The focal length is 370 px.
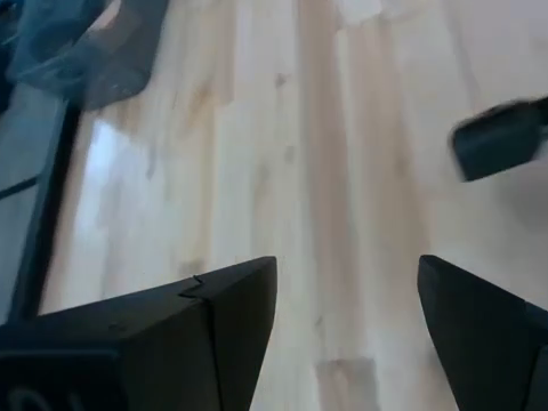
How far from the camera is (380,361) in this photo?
214 millimetres

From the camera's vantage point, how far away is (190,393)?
53 millimetres

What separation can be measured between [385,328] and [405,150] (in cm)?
12.0

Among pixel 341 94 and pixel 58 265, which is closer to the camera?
pixel 341 94

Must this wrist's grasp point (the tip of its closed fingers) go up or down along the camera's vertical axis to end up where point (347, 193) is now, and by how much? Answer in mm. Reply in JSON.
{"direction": "up", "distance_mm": 29}

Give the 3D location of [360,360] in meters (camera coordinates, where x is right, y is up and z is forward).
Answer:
(0.053, -0.095, 0.220)

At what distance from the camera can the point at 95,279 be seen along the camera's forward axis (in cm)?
38.2

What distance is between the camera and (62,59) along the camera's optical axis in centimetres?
40.5

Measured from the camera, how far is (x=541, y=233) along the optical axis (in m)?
0.189

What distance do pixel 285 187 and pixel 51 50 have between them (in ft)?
1.379

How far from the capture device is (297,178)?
0.953ft

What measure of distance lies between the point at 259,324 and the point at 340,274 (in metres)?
0.169

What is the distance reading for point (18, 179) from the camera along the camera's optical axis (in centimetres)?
255.3

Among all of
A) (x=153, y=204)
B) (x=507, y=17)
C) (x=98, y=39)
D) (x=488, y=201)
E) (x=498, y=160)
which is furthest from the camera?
(x=98, y=39)

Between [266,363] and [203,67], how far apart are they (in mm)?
303

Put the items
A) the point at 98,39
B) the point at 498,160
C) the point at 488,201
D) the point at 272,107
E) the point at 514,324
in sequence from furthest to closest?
the point at 98,39, the point at 272,107, the point at 488,201, the point at 498,160, the point at 514,324

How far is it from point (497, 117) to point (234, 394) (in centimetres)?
14.8

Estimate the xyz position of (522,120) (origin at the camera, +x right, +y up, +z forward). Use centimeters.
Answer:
(10.0, 3.5, 13.9)

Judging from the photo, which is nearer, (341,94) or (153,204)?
(341,94)

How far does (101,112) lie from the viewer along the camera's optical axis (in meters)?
0.485

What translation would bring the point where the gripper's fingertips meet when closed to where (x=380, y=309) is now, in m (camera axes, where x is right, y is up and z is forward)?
(0.045, -0.045, 0.116)

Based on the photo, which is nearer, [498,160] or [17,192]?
[498,160]

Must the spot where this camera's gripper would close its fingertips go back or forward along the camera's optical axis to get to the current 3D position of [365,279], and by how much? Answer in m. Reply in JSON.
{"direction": "forward", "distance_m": 0.127}

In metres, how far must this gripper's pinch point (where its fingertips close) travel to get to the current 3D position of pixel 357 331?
0.136

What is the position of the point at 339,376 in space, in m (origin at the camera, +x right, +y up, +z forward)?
(0.041, -0.106, 0.224)

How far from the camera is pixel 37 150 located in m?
2.561

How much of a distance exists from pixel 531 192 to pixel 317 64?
0.199 m
